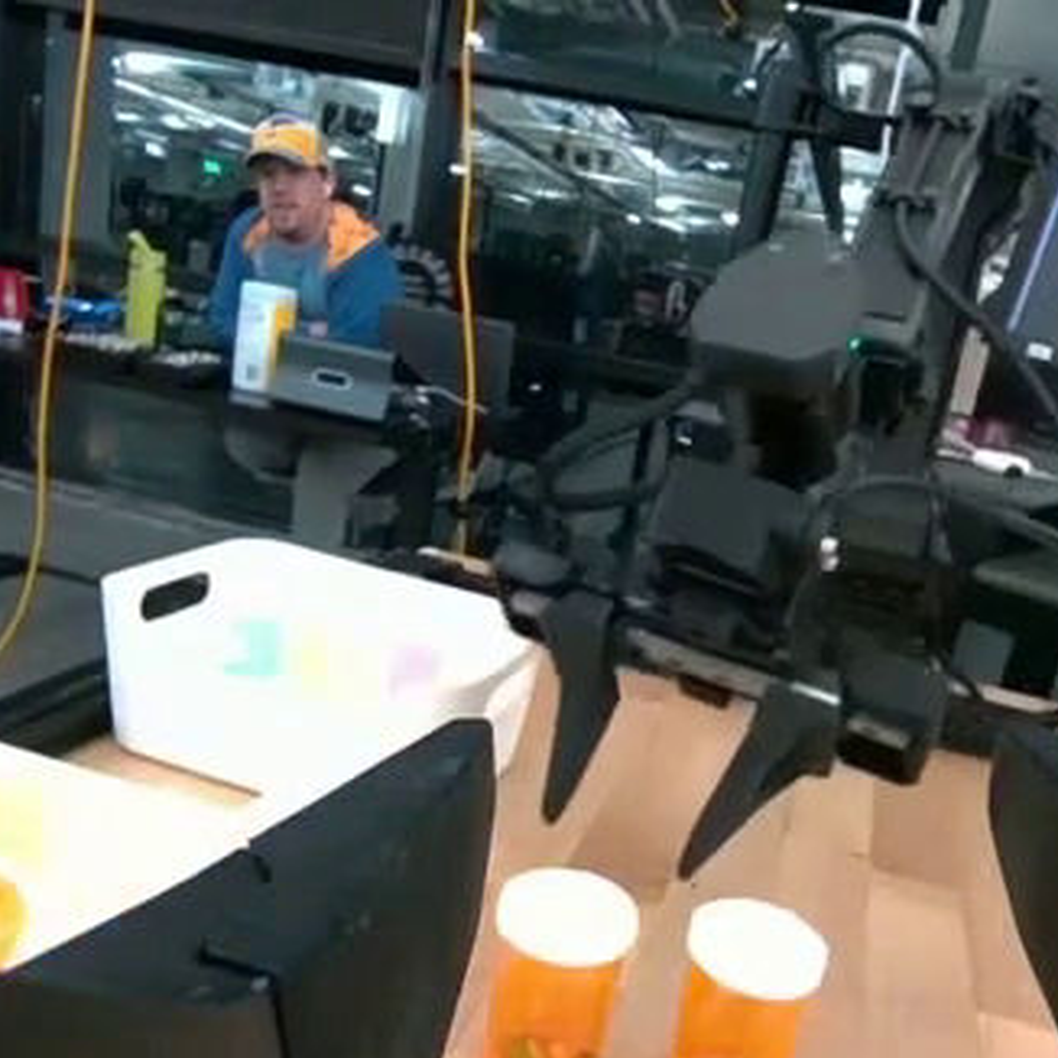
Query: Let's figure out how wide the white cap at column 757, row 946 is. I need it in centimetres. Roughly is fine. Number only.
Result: 5
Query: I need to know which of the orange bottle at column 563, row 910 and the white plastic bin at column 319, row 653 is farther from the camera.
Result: white plastic bin
